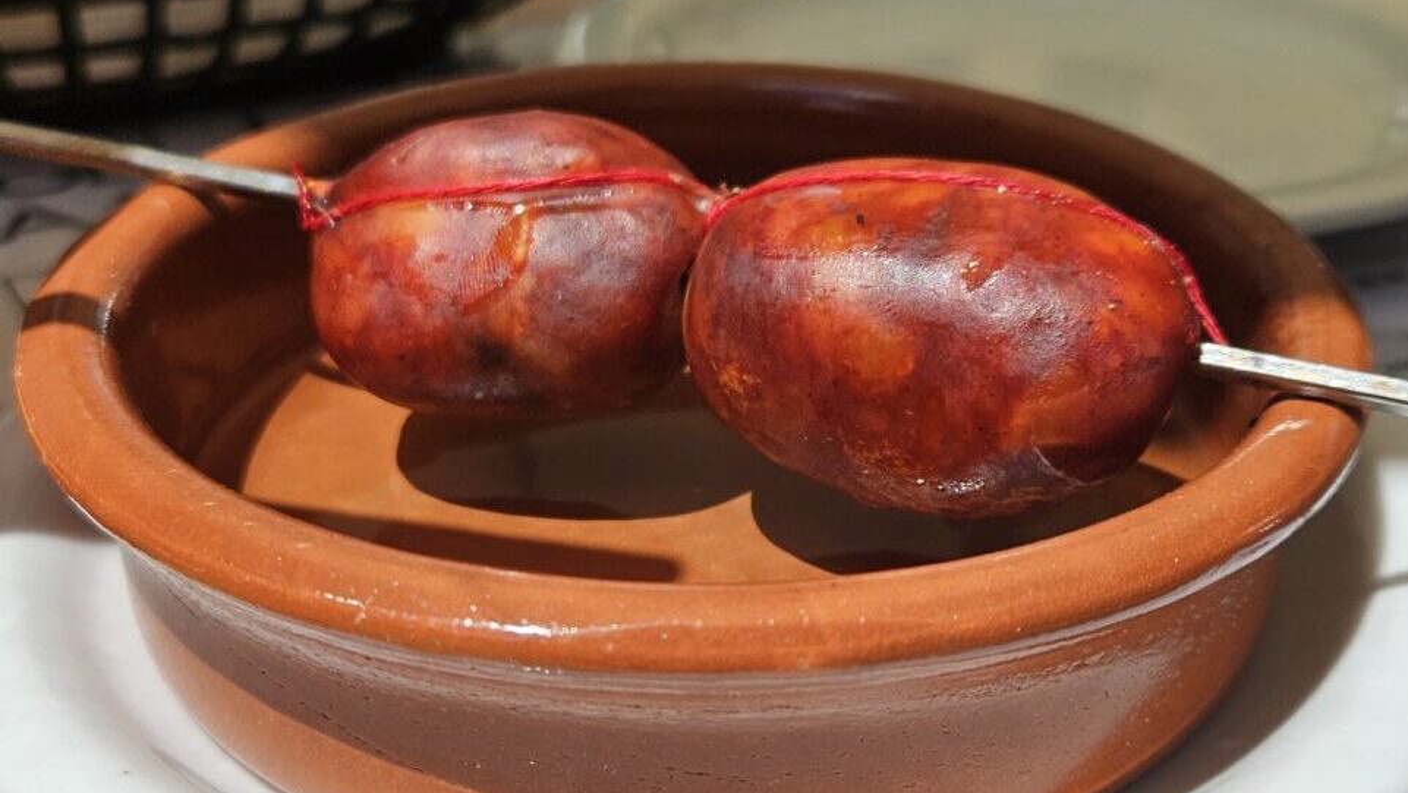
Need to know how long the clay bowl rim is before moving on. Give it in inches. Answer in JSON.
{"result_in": 5.3}
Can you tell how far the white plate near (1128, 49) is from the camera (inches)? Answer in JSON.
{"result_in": 18.6}
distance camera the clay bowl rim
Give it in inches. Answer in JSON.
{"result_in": 9.4}
